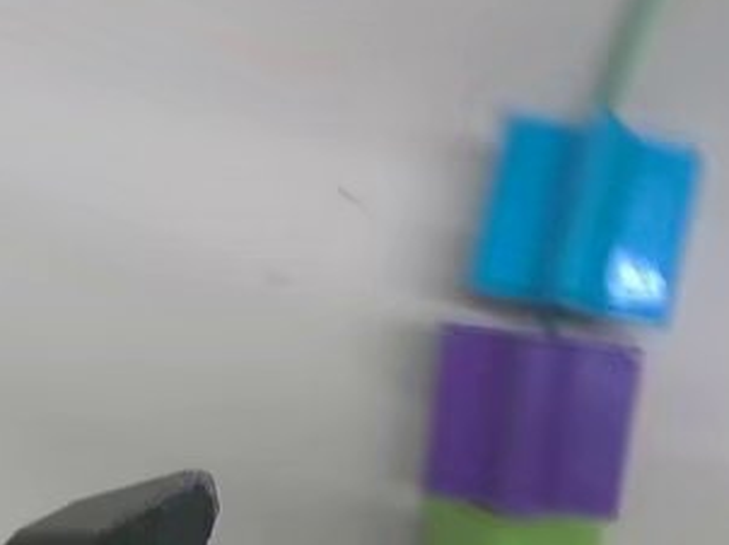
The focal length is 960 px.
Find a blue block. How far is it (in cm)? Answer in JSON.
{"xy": [590, 206], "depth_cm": 15.2}
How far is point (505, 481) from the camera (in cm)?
15.2
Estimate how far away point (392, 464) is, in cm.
18.9
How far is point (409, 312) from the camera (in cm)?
18.7
